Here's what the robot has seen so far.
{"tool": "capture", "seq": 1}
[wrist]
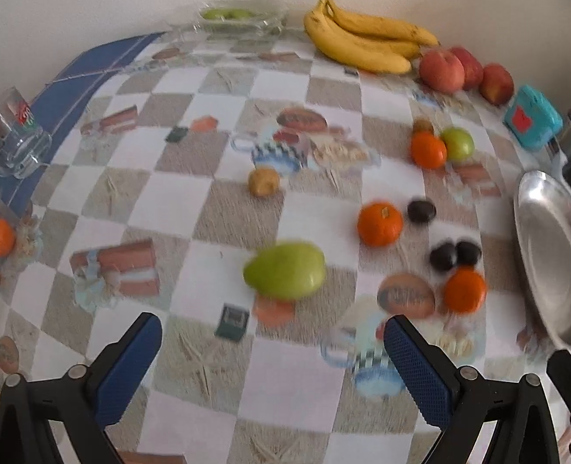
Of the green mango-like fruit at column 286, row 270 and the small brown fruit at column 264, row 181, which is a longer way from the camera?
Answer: the small brown fruit
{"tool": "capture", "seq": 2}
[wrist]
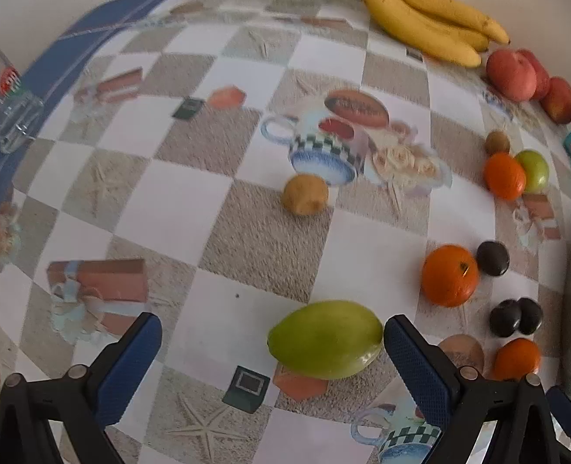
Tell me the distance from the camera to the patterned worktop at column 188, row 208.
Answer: ~16 centimeters
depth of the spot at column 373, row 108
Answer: ~19 centimeters
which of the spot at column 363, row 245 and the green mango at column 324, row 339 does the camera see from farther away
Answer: the spot at column 363, row 245
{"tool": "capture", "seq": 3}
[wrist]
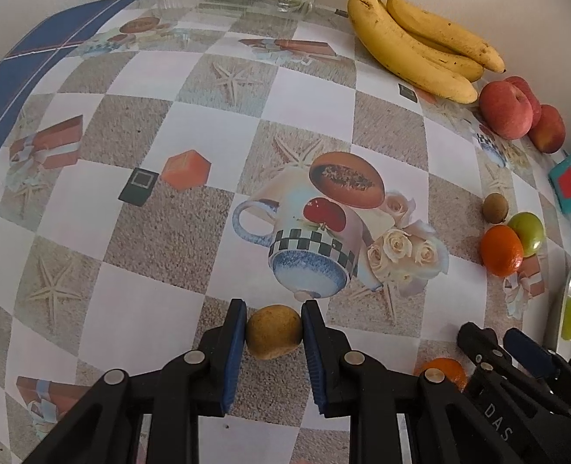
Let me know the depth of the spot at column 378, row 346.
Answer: ~14 centimeters
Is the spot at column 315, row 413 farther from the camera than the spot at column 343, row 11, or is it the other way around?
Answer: the spot at column 343, row 11
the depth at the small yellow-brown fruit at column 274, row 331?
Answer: ~10 centimeters
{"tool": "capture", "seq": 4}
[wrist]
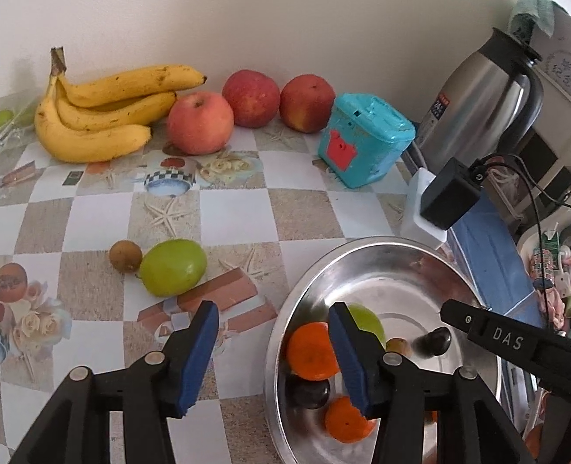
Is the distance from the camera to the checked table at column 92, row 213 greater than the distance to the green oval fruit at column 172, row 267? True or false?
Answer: true
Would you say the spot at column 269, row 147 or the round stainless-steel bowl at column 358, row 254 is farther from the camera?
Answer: the spot at column 269, row 147
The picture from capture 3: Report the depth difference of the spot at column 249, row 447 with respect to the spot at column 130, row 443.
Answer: ~6 centimeters
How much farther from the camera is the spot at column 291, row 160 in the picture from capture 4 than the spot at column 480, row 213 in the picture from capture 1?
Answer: 7 centimeters
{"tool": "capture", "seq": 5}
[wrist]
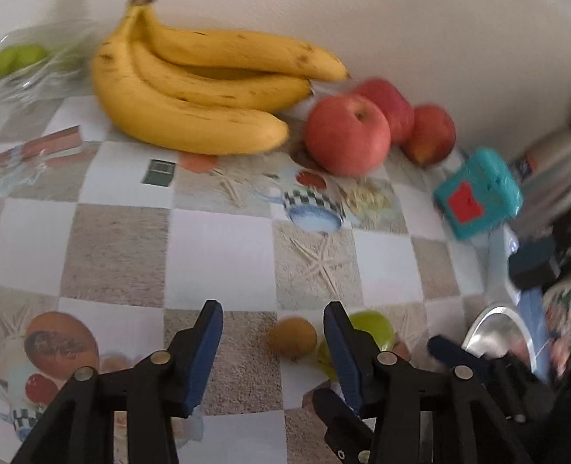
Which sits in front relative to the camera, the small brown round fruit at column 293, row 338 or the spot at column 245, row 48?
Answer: the small brown round fruit at column 293, row 338
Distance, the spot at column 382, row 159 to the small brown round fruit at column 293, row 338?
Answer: ~16 centimeters
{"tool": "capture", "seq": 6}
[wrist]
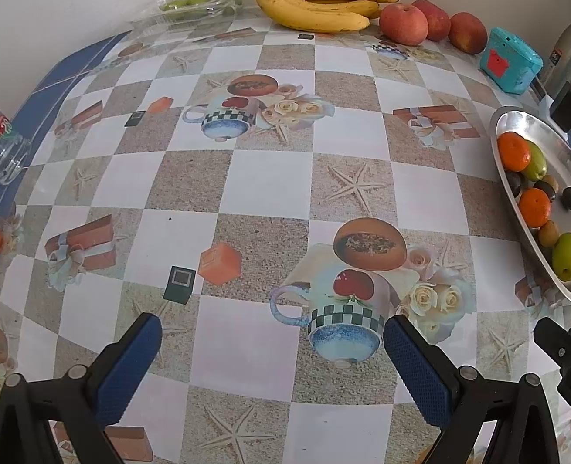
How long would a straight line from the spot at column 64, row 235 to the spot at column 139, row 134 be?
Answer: ~13 centimeters
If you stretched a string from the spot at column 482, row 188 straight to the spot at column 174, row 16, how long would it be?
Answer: ~54 centimeters
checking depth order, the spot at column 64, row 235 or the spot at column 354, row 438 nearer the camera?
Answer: the spot at column 354, row 438
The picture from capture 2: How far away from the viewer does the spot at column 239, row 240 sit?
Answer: ~15 centimeters
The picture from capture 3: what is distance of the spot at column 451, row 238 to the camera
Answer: ~17 centimeters
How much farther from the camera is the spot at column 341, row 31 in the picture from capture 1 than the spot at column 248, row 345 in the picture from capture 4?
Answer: 14 centimeters
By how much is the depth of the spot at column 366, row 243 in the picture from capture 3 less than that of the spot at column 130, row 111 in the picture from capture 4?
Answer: 9 centimeters
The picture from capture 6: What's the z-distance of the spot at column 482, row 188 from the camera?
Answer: ~19 centimeters
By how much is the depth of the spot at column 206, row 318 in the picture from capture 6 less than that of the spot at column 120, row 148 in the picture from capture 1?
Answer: 9 centimeters
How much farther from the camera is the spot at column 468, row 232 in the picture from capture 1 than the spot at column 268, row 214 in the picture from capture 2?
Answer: 6 centimeters
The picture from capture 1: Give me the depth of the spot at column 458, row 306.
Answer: ~17 centimeters
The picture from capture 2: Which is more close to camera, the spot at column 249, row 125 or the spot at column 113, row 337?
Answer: the spot at column 113, row 337
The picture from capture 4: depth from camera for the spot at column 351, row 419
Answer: ~14 centimeters
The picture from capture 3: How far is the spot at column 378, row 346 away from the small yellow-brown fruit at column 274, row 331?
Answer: ~7 centimeters
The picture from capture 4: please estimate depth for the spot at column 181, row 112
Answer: ~23 centimeters
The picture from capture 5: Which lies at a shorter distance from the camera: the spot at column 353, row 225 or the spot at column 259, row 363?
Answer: the spot at column 259, row 363
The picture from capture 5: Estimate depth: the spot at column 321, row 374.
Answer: ~15 centimeters
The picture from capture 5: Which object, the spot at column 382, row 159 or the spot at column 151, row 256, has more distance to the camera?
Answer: the spot at column 382, row 159
